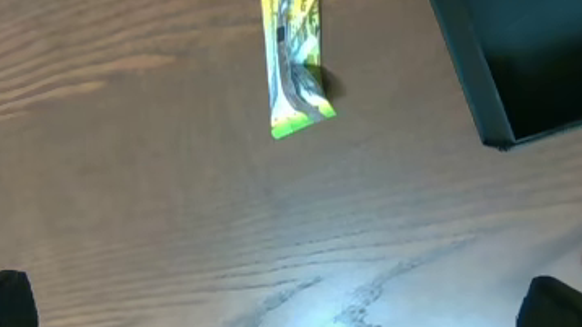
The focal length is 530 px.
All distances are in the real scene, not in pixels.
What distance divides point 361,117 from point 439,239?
96 mm

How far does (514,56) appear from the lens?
34.0 cm

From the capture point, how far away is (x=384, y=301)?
1.215ft

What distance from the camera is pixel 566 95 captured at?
0.335m

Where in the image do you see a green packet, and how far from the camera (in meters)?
(295,44), 0.345 meters

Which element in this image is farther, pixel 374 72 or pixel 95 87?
pixel 95 87

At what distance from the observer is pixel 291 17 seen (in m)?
0.339

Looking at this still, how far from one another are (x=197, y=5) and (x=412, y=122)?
0.178 metres

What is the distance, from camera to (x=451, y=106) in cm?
35.3

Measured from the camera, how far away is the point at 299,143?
0.376 metres

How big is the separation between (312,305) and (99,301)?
0.168 meters

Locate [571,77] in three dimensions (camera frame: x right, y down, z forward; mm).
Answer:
(176, -55, 333)

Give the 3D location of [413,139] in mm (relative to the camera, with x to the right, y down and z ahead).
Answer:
(82, -17, 359)

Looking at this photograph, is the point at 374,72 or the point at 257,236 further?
the point at 257,236

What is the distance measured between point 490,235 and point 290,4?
199mm

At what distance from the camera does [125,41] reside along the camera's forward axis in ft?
1.309

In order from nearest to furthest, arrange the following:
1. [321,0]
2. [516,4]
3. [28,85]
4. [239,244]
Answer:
1. [516,4]
2. [321,0]
3. [239,244]
4. [28,85]

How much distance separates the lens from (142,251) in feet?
1.333
